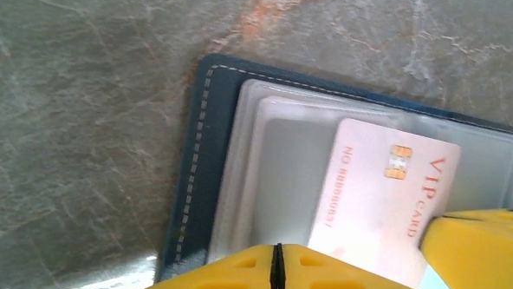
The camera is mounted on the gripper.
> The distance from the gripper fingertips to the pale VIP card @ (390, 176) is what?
I'd put it at 5.3 centimetres.
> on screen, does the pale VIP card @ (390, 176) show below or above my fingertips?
The pale VIP card @ (390, 176) appears above the fingertips in the photo.
